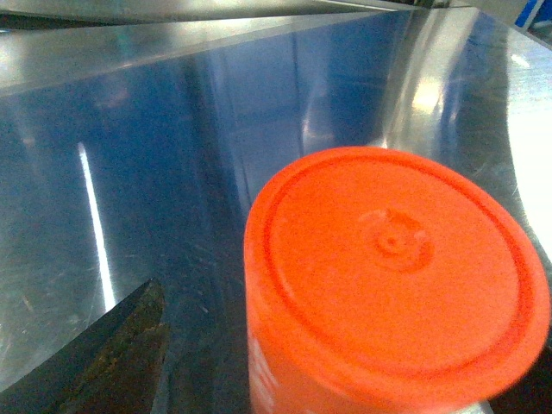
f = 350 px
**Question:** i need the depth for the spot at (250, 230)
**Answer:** 6 cm

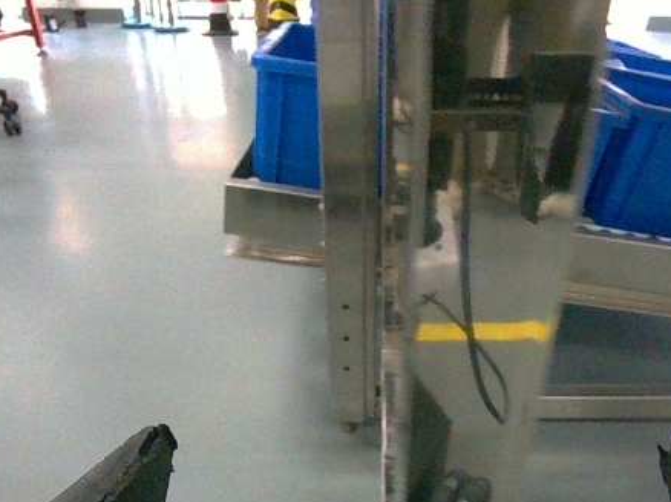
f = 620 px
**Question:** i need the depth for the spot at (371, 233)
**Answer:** 75 cm

